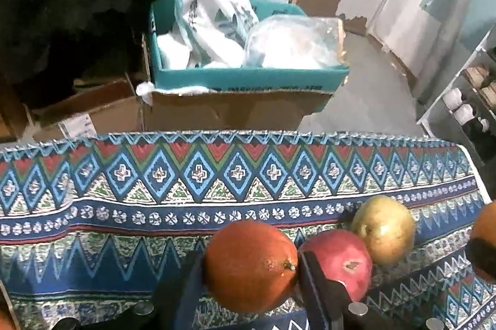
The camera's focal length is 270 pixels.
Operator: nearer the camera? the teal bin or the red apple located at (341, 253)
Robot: The red apple
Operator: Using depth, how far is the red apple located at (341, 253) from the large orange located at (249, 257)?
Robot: 11.2cm
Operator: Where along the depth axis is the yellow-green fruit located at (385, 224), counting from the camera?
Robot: 21.2cm
